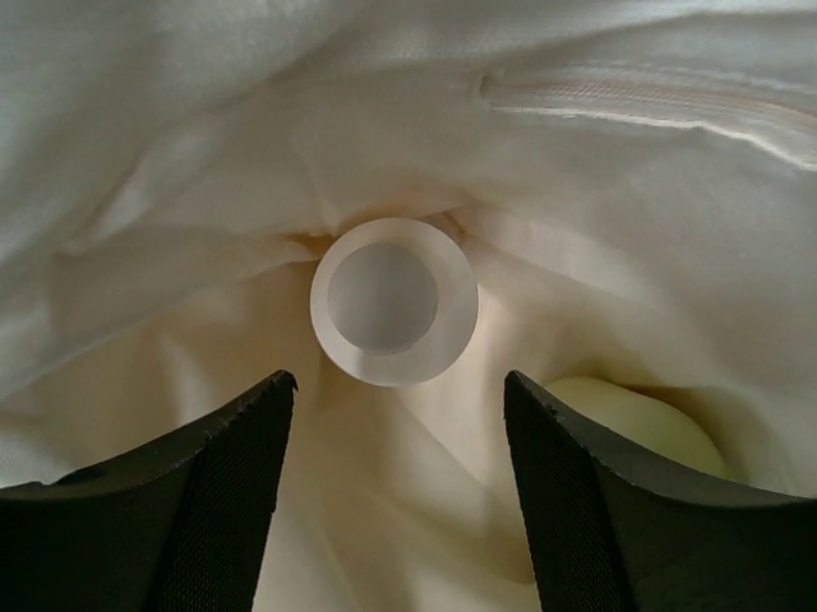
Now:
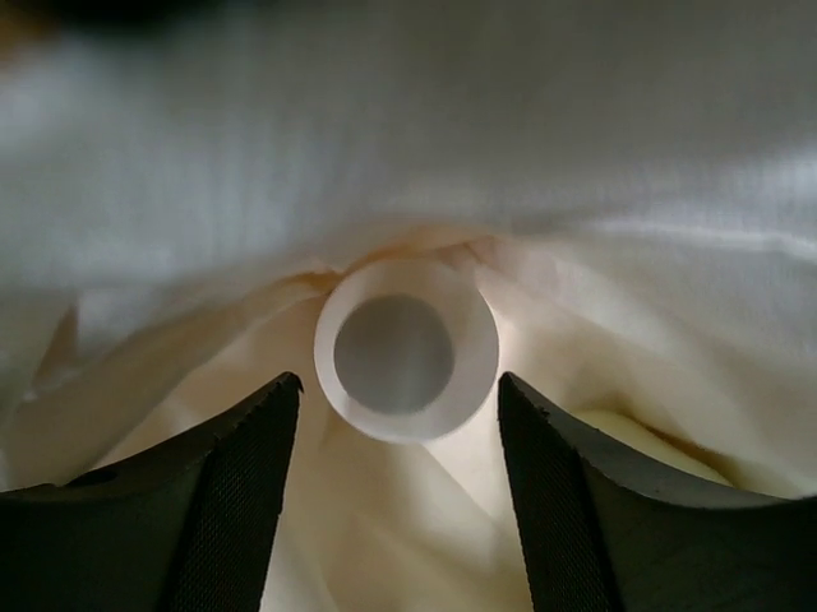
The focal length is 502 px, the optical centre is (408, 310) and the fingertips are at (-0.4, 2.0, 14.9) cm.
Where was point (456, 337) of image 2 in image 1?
[441, 289]
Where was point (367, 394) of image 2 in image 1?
[358, 336]
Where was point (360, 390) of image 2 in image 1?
[353, 333]
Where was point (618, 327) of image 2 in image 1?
[598, 285]
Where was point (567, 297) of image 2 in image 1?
[549, 258]
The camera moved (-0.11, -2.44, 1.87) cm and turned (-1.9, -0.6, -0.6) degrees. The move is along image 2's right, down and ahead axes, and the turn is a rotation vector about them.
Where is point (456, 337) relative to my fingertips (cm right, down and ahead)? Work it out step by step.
In image 1: (441, 289)
Lens distortion: small
Without the rotation = (441, 289) rotated by (1.9, 0.6, 0.6) degrees = (447, 273)
Parallax in y = 273 − 337 = -64 px
Pixels from centre = 273 − 310 = -37 px
Depth = (focal length × move down − pixels from centre × move ahead) ÷ parallax = (502 × (-2.44) − (-37) × 1.87) ÷ (-64) = (-1224.88 − (-69.19)) ÷ (-64) = -1155.69 ÷ (-64) = 18.1 cm
Right of the camera = (x − centre x) × depth ÷ focal length = (456 − 408) × 18.1 ÷ 502 = 1.7 cm
Down from the camera = (y − centre y) × depth ÷ focal length = (337 − 310) × 18.1 ÷ 502 = 1.0 cm
From the fingertips = (right, down, depth) − fingertips = (1.7, 1.0, 18.1) − (-0.4, 2.0, 14.9) = (2.1, -1.0, 3.2) cm
If I closed now, would that point be between the fingertips? no
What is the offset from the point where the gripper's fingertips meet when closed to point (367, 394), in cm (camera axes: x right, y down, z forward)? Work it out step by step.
In image 1: (358, 336)
Lens distortion: small
Without the rotation = (358, 336) rotated by (1.9, 0.6, 0.6) degrees = (363, 319)
Parallax in y = 319 − 394 = -75 px
Pixels from centre = 319 − 310 = 9 px
Depth = (focal length × move down − pixels from centre × move ahead) ÷ parallax = (502 × (-2.44) − 9 × 1.87) ÷ (-75) = (-1224.88 − 16.83) ÷ (-75) = -1241.71 ÷ (-75) = 16.6 cm
Right of the camera = (x − centre x) × depth ÷ focal length = (367 − 408) × 16.6 ÷ 502 = -1.4 cm
Down from the camera = (y − centre y) × depth ÷ focal length = (394 − 310) × 16.6 ÷ 502 = 2.8 cm
From the fingertips = (right, down, depth) − fingertips = (-1.4, 2.8, 16.6) − (-0.4, 2.0, 14.9) = (-1.0, 0.8, 1.7) cm
If I closed now, would that point be between the fingertips? maybe
